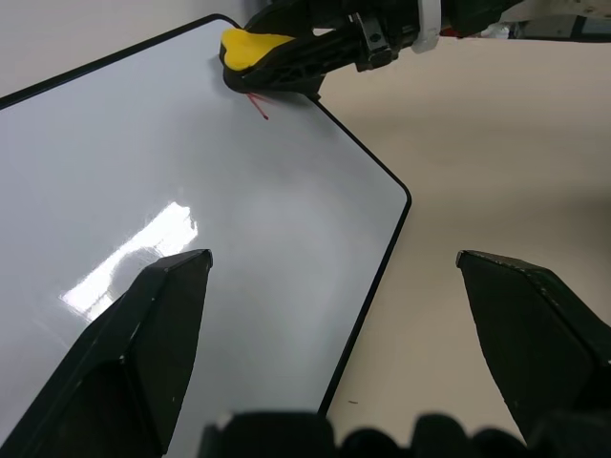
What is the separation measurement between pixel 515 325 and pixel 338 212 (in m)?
0.187

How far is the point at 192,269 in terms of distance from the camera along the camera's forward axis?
0.292 ft

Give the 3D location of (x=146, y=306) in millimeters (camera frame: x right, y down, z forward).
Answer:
(-28, 14, 66)

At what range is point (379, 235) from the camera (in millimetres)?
271

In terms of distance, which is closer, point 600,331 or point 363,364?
point 600,331

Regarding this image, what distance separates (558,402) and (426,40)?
0.196 metres

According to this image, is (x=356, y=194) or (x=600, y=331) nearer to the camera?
(x=600, y=331)

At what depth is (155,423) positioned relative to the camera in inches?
2.57

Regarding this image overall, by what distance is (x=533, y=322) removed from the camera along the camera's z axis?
0.071 metres

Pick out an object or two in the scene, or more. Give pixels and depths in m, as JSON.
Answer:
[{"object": "drawings", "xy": [259, 107], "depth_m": 0.255}, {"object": "eraser", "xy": [250, 46], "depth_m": 0.231}]

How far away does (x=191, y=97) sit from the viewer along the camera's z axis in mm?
229

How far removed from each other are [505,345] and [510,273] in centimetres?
1.6

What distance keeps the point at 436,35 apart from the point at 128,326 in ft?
0.704

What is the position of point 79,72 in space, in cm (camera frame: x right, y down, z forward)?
(-11.6, -8.2, 19.2)

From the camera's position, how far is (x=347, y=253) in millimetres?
249

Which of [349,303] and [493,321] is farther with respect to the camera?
[349,303]

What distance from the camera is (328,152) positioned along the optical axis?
10.91 inches

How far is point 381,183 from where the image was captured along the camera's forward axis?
29.6cm
